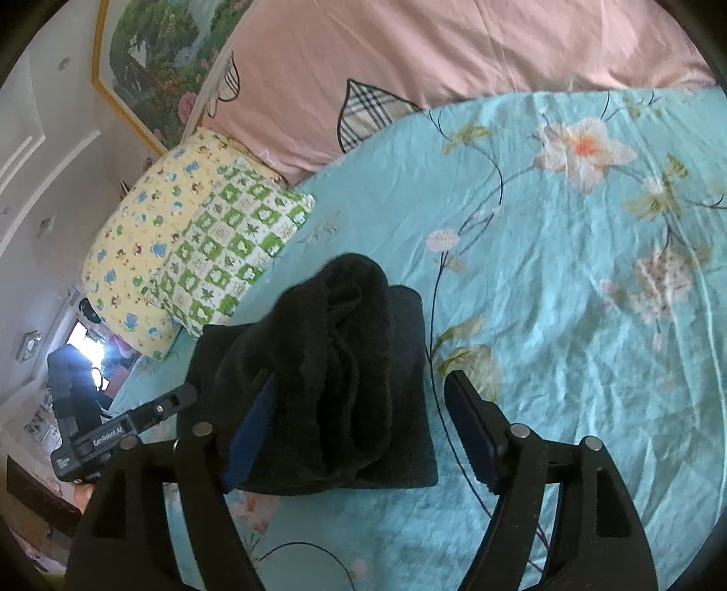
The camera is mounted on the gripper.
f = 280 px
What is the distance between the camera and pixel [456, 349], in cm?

16.6cm

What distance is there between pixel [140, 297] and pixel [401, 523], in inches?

24.0in

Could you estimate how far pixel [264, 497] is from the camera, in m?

0.177m

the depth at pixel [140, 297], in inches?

18.0in

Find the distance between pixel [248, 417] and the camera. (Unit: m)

0.081m

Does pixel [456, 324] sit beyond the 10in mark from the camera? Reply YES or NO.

NO

